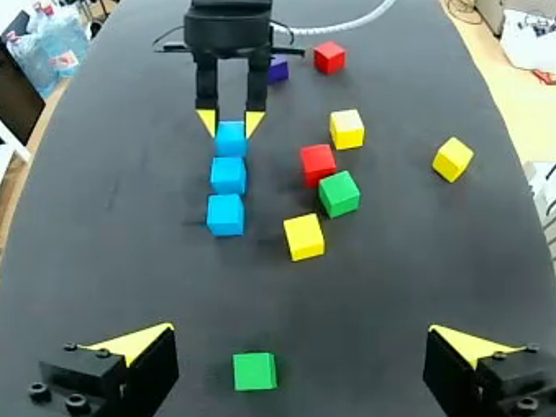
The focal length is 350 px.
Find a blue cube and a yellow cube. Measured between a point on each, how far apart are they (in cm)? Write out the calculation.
Blue cube: pixel (223, 206), depth ≈ 32.9 cm
Yellow cube: pixel (304, 233), depth ≈ 31.1 cm
Difference across the image ≈ 8.1 cm
Depth difference = 32.9 - 31.1 = 1.8 cm
Straight-line distance = √(difference across the image² + depth difference²) = √(8.1² + 1.8²) = 8.3 cm
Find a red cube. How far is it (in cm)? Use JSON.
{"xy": [319, 160], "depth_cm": 34.6}
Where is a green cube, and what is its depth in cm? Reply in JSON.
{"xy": [340, 196], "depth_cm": 32.6}
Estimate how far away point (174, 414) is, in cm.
26.2
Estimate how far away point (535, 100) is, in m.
1.443
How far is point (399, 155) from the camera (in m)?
0.380
